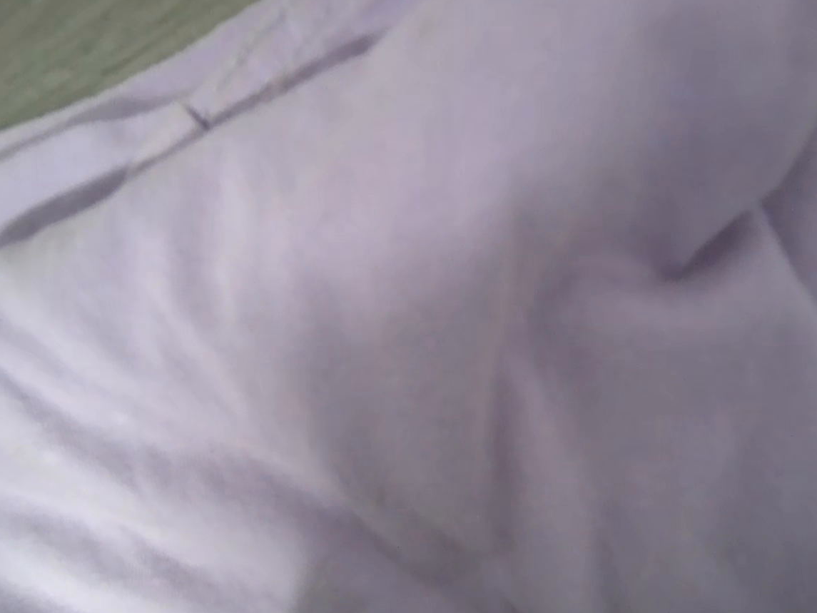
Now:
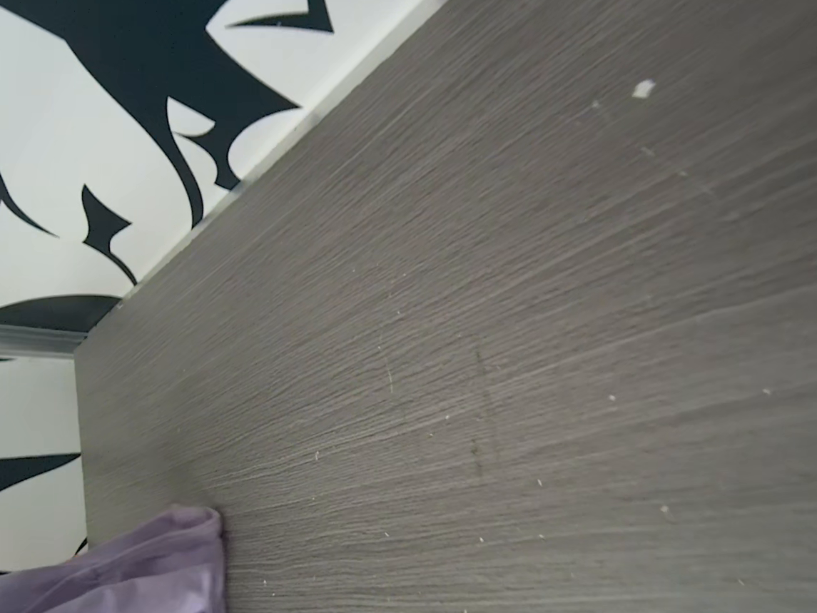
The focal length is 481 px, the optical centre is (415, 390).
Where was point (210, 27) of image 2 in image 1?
out of view
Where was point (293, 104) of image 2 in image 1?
out of view
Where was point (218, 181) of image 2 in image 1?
out of view
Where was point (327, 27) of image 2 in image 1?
out of view
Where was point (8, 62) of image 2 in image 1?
out of view
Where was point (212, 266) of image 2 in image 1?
out of view
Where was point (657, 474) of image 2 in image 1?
out of view
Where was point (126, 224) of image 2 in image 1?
out of view
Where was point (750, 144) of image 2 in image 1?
out of view
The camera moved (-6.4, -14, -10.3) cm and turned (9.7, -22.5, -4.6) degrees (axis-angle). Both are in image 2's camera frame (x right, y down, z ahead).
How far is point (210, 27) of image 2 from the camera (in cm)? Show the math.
Match in image 1: out of view, so can't triangulate
Depth ≈ 29.7 cm
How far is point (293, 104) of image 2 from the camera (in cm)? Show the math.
Match in image 1: out of view, so can't triangulate
Depth ≈ 36.0 cm
